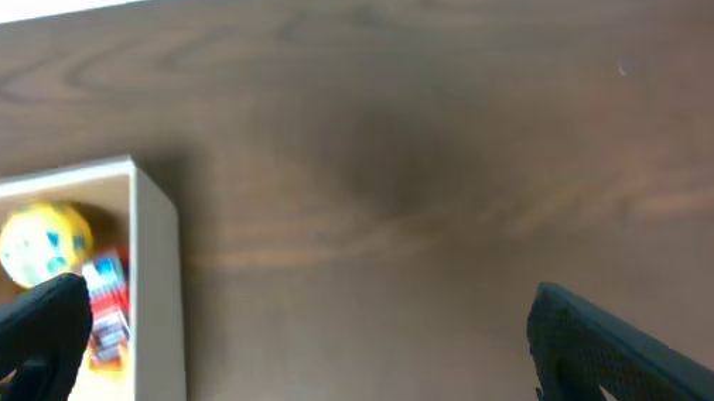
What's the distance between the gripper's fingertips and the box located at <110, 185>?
29.4 centimetres

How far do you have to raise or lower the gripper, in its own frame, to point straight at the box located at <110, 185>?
Down: 10.0 centimetres

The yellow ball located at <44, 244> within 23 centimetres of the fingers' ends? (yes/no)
No

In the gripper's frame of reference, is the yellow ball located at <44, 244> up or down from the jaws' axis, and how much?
Down: 12.6 centimetres

